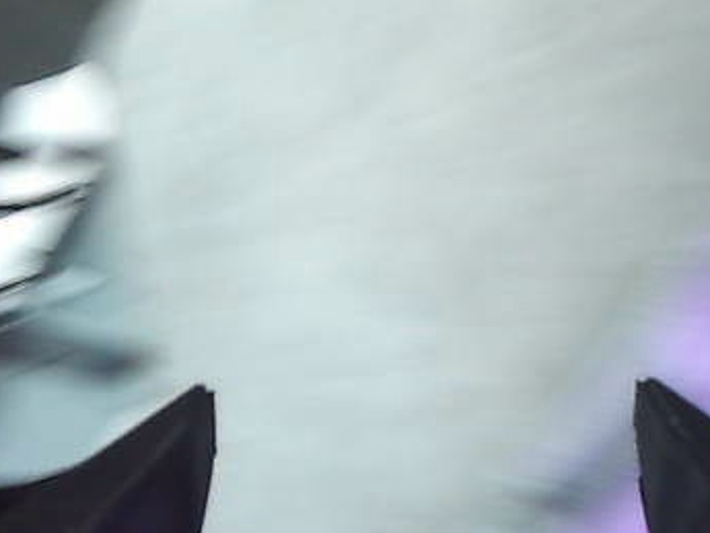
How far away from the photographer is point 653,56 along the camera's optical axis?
0.876 feet

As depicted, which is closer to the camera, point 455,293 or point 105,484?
point 105,484

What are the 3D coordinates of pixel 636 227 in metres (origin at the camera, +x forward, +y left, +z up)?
(0.257, -0.079, 0.011)

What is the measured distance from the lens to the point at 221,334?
17.27 inches

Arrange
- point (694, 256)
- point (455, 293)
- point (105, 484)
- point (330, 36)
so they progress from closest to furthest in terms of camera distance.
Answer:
point (105, 484), point (694, 256), point (455, 293), point (330, 36)

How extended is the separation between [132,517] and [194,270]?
0.386 metres

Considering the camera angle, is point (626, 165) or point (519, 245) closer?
point (626, 165)

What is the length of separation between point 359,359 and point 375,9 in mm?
158

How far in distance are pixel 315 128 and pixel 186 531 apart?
1.040ft

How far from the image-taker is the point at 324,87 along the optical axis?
16.61 inches

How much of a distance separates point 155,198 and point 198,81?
0.237ft

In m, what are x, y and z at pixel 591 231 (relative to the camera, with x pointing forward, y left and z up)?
(0.270, -0.070, 0.010)

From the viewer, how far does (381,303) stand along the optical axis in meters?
0.345

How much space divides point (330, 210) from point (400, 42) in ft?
0.250

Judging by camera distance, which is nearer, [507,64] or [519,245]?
[519,245]

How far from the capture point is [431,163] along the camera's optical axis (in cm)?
34.2

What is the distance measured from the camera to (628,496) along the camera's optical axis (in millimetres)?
228

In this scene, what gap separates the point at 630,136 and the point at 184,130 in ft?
1.077

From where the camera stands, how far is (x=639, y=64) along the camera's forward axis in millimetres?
271

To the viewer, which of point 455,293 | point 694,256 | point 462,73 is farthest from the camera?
point 462,73

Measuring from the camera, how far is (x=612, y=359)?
252mm

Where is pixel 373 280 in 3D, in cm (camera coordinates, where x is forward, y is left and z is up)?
(35.2, -0.7, -0.5)

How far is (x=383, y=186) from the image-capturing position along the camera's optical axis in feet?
1.191
